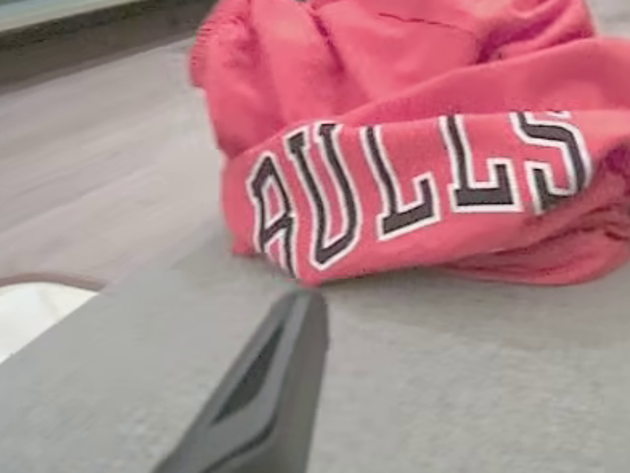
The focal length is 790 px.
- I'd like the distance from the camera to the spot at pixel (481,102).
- 30.8 centimetres
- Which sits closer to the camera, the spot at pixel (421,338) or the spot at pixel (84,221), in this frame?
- The spot at pixel (421,338)
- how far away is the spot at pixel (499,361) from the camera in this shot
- 26.2 centimetres
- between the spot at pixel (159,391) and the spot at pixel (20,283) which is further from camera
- The spot at pixel (20,283)
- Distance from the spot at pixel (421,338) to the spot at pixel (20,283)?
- 63.7 centimetres
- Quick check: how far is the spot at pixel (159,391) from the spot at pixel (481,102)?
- 16.1 centimetres
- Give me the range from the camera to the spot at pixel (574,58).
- 31.3 centimetres
